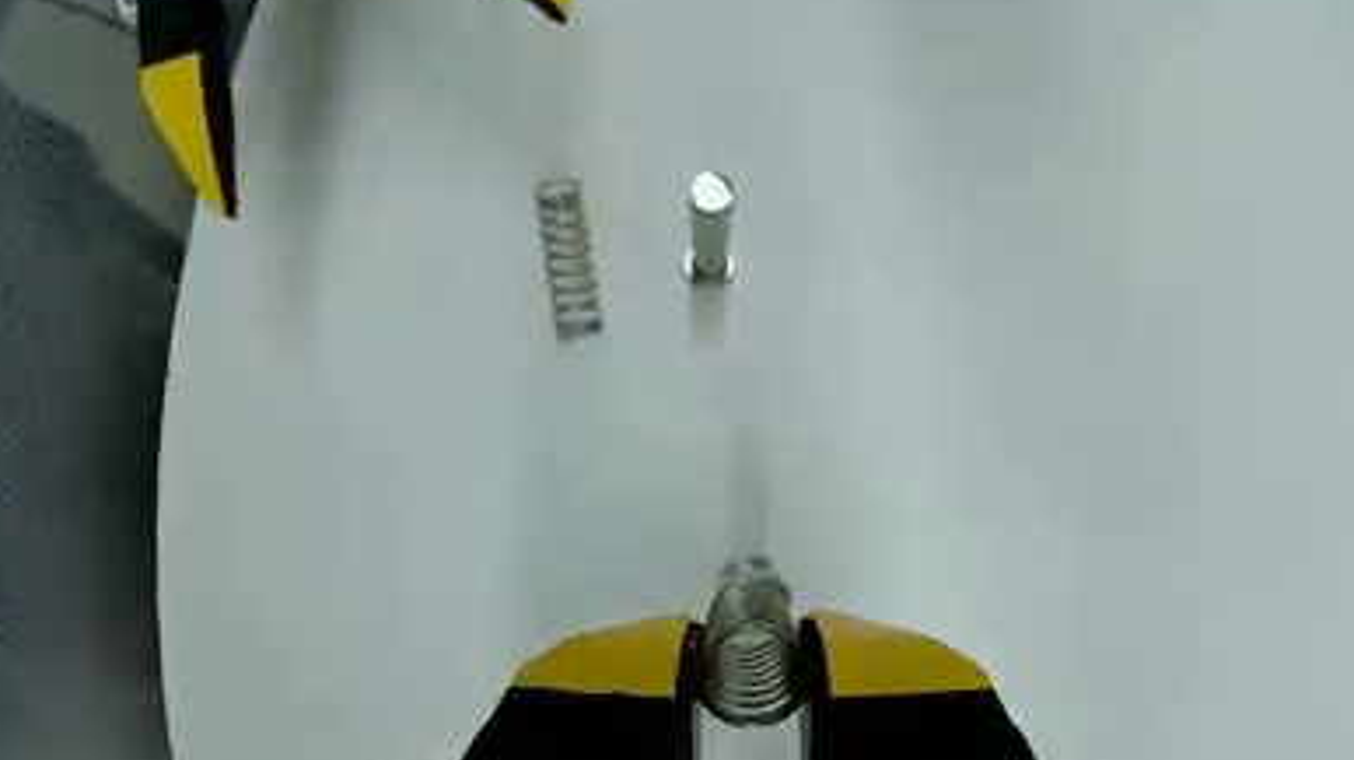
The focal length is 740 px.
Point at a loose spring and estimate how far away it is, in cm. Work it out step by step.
Pixel: (565, 253)
Edges: (555, 180), (582, 339)
Size in the image = √((582 - 555)² + (339 - 180)²) = 161 px
Actual size ≈ 5.6 cm
Depth = focal length · actual size / size in the image = 740 · 5.6 / 161 = 25.7 cm
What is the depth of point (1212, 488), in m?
0.23
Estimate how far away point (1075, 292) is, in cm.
25.1
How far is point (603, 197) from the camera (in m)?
0.25
